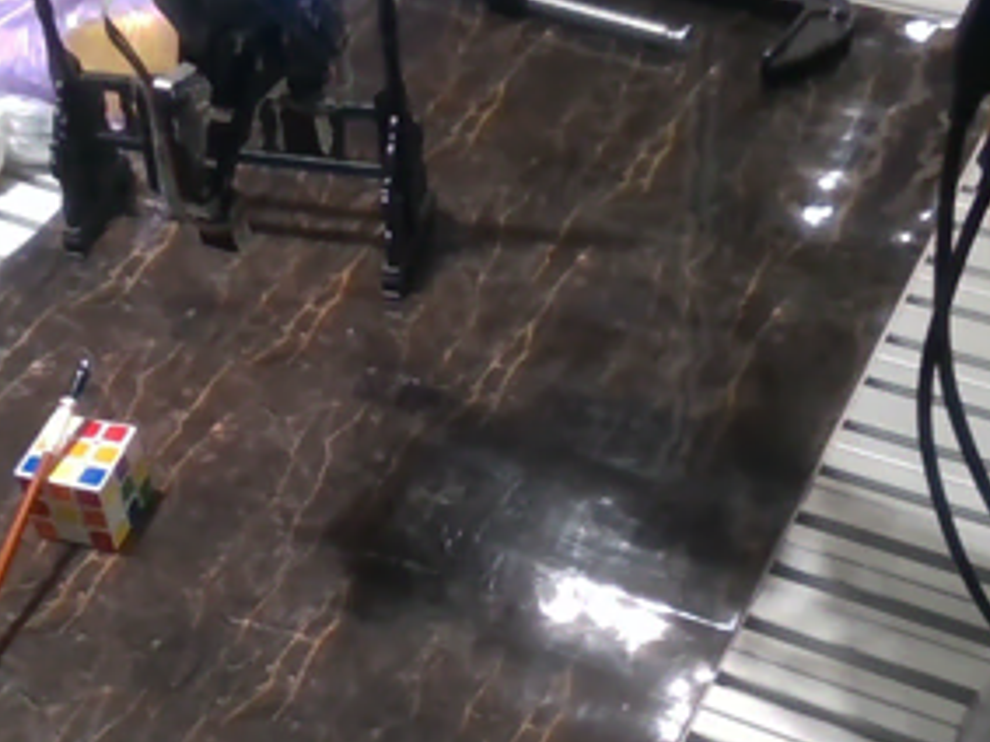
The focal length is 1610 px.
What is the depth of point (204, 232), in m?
0.793
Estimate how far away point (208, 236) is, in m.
0.793
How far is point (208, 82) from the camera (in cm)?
73.8
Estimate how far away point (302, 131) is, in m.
0.849
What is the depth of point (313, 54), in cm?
79.6
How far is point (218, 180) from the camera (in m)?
0.764
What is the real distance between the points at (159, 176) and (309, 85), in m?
0.114
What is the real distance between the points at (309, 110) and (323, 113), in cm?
0.8
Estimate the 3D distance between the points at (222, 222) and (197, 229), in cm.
1.3
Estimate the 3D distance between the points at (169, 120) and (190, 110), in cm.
1.1
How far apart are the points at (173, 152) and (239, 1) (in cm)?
7.4
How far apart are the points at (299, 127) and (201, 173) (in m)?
0.115
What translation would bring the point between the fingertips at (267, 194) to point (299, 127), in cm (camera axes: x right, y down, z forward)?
1.4, -3.9, 1.7
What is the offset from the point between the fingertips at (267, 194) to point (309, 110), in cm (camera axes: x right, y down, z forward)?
2.1, -4.5, 0.4
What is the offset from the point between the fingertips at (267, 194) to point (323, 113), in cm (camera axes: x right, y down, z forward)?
2.9, -4.3, 0.4
